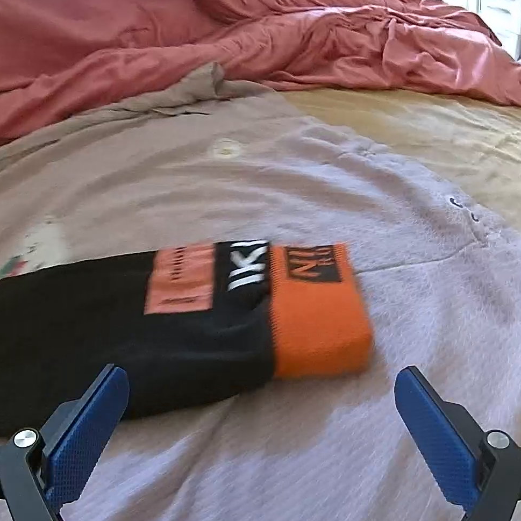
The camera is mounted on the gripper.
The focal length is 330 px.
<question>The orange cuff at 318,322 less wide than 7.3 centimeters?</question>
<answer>Yes.</answer>
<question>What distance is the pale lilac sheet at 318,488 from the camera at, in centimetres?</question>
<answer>12.0</answer>
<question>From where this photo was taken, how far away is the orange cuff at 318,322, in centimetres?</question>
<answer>15.9</answer>
